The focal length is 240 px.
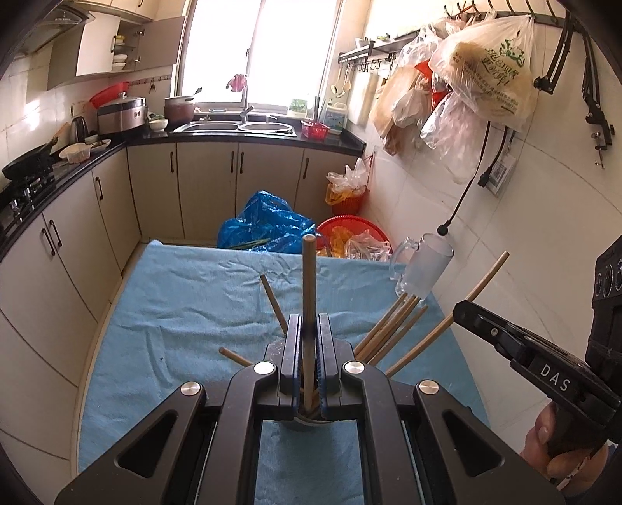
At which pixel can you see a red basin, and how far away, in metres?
(353, 226), 0.962 metres

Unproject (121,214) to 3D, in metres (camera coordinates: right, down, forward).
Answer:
(-1.134, -0.267, 1.101)

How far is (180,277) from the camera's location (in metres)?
0.429

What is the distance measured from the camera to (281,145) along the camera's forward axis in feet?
3.941

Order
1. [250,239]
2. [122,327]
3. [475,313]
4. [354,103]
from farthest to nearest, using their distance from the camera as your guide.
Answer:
[354,103], [250,239], [122,327], [475,313]

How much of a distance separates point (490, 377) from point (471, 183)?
1.739ft

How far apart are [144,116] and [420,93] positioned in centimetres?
150.5

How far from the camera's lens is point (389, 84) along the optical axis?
78.2cm

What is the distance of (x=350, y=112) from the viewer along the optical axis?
53.56 inches

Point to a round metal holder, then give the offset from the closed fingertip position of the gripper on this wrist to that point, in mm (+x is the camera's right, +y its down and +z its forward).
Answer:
(307, 422), offset (-1, 144, 87)

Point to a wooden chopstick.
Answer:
[309,272]

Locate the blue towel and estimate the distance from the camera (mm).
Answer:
(187, 311), 378 mm

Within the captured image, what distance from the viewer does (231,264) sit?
19.25 inches

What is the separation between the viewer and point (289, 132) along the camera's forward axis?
4.276 ft

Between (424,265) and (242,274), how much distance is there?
37.4 centimetres

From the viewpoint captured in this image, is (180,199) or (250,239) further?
(180,199)

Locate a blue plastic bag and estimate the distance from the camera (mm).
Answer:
[264, 225], 847 mm

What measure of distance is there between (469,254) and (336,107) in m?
1.384

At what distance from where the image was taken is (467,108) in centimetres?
42.9

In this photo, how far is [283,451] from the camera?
24.1 cm

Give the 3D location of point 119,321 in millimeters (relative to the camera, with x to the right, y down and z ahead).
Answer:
(-337, 112, 316)

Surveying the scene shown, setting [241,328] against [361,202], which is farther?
[361,202]
